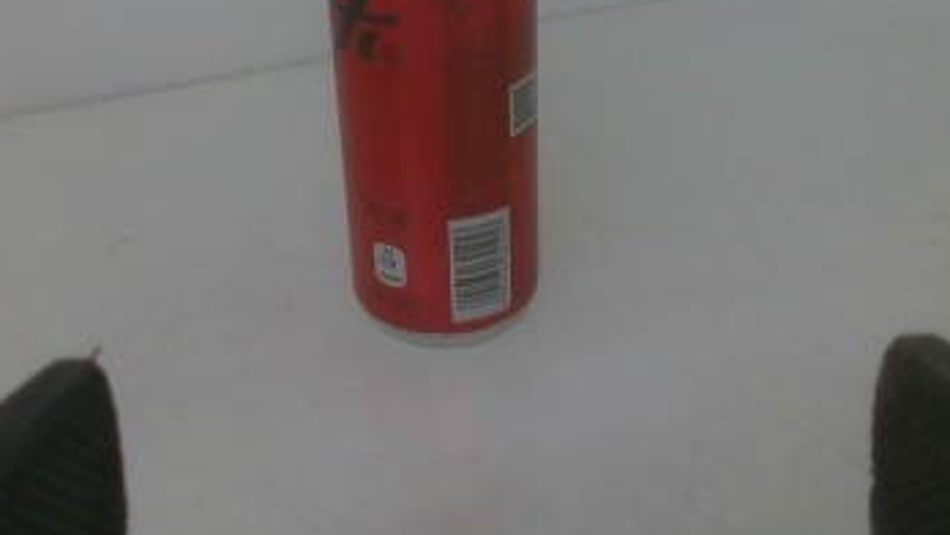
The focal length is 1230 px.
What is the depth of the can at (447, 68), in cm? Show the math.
Physical size: about 5.3 cm
Endpoints: (333, 70), (535, 68)
Size in pixels = sqrt((535 - 333)^2 + (70 - 68)^2) = 202 px
Distance = focal length * physical size / size in pixels = 1230 * 5.3 / 202 = 32.3 cm
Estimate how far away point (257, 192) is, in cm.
43.7
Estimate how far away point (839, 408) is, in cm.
33.0
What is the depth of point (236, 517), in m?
0.302
